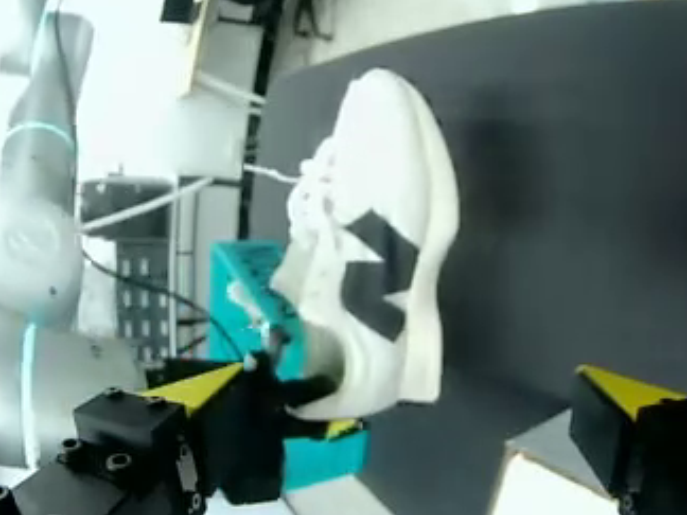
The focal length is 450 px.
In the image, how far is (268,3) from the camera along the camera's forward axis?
2235mm

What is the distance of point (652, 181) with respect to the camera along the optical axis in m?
0.290

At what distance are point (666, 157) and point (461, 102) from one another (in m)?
0.258

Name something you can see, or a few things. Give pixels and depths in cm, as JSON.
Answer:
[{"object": "shoe", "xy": [374, 244], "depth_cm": 32.4}]

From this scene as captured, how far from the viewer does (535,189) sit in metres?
0.396

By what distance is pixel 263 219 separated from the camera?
1051 mm

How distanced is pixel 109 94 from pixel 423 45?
114.39 inches

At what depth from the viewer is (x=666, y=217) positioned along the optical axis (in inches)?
11.02

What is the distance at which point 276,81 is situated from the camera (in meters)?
1.025

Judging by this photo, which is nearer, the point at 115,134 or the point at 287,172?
the point at 287,172

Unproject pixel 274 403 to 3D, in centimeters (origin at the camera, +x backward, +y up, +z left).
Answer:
(-32.5, -11.0, 5.4)

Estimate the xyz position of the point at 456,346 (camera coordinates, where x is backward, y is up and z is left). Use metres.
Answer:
(-0.500, -0.105, -0.128)

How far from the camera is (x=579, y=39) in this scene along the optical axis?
33.5 cm

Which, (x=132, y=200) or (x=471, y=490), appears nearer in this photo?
(x=471, y=490)

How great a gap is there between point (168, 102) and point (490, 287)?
10.062 ft

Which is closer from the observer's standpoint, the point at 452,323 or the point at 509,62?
the point at 509,62

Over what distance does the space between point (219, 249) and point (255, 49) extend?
284.2 cm

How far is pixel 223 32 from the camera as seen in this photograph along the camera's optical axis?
2.998 meters
